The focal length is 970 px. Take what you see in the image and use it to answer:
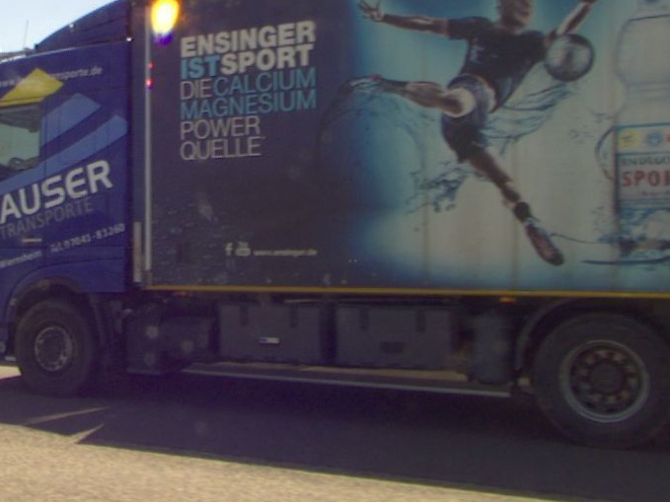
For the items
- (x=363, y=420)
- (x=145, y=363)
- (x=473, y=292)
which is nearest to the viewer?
(x=473, y=292)

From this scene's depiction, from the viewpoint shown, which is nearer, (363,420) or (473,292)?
(473,292)

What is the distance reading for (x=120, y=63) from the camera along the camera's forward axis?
365 inches

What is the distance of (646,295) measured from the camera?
25.2ft

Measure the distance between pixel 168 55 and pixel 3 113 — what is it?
2138mm

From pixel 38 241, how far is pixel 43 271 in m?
0.31

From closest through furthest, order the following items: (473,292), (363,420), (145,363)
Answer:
(473,292) → (363,420) → (145,363)

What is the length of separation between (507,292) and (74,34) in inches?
195

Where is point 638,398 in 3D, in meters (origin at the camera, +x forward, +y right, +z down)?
(7.96, 2.20, 1.06)

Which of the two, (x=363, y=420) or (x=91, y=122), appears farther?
(x=91, y=122)

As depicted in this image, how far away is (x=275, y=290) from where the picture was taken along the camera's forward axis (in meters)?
8.64

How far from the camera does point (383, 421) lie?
8.69m

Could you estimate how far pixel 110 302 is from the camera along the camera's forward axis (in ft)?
30.8

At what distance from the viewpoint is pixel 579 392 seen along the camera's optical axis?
8.09 meters

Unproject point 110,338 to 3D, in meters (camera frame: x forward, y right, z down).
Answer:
(9.21, -2.18, 0.83)

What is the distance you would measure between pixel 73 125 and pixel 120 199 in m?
0.95

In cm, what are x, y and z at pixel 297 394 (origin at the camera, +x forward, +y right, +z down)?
(1027, -41, 143)

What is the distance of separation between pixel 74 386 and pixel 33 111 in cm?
285

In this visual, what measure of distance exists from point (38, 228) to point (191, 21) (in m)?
2.55

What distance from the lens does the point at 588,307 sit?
8.43m

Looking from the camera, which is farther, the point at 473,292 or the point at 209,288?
the point at 209,288

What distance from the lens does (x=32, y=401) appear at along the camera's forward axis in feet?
29.9

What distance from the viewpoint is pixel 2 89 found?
9784 mm
